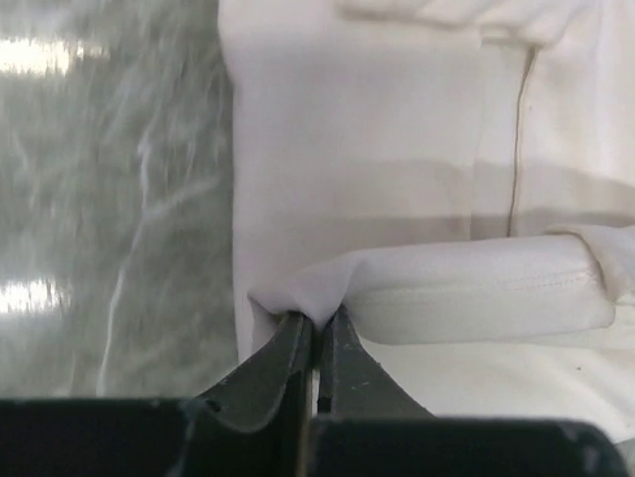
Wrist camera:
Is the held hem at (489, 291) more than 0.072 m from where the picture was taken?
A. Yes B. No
A
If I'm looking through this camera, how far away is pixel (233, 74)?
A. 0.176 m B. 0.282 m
A
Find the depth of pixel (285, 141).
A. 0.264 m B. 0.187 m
B
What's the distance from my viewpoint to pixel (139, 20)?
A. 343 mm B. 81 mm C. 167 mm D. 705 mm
C
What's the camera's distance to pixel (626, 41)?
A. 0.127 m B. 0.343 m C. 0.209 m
C
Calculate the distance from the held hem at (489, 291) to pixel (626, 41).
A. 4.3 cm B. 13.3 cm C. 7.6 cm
B
